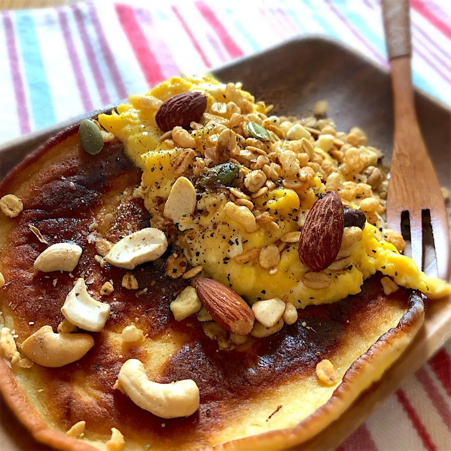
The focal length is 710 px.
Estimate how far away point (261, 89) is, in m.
0.310
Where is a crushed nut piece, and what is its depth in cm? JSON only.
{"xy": [185, 304], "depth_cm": 20.9}
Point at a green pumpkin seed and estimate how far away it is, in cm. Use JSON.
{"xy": [220, 174], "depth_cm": 22.0}
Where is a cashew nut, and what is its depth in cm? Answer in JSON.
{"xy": [157, 392], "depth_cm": 18.8}
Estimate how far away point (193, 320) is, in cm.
21.1
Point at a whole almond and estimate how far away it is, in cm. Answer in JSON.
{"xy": [322, 232], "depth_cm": 20.9}
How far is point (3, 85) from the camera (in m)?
0.320
